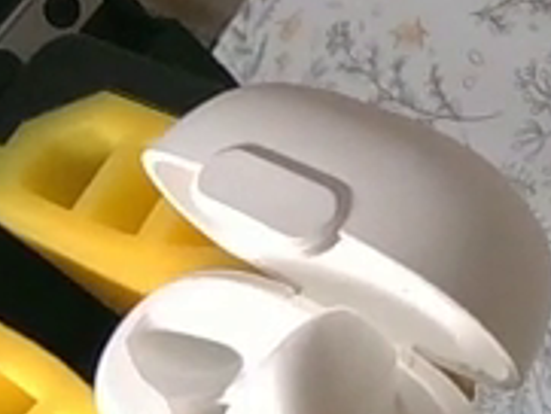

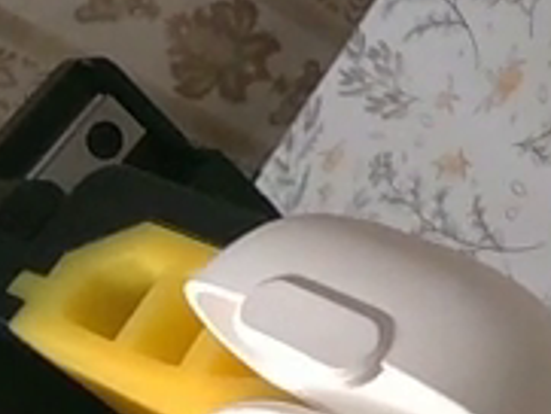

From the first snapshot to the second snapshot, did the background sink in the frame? yes
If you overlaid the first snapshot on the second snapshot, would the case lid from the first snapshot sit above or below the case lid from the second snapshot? above
